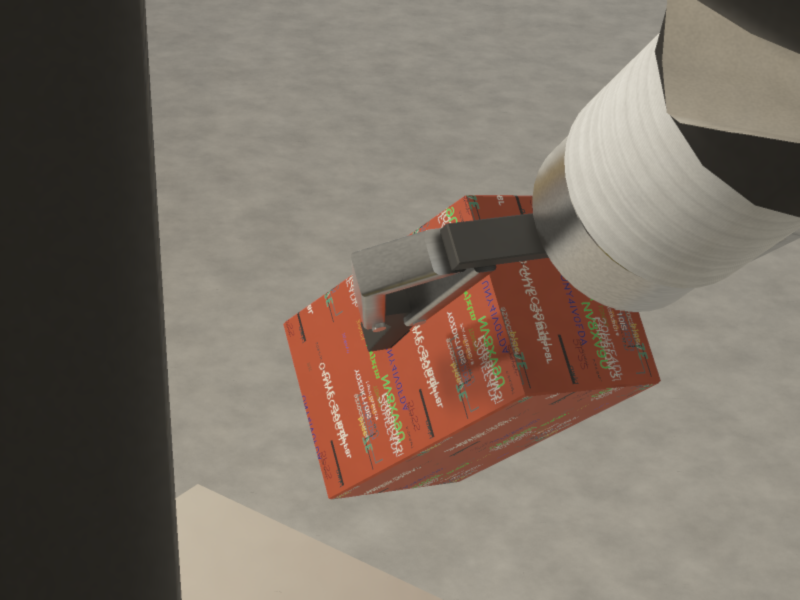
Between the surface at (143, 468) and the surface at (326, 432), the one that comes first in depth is the surface at (143, 468).
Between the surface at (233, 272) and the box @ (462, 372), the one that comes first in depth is the box @ (462, 372).
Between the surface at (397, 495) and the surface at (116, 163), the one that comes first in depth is the surface at (116, 163).
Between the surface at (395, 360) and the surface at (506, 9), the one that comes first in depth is the surface at (395, 360).
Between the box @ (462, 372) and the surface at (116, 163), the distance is 37.6 cm.
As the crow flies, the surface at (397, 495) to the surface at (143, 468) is 162.8 cm.
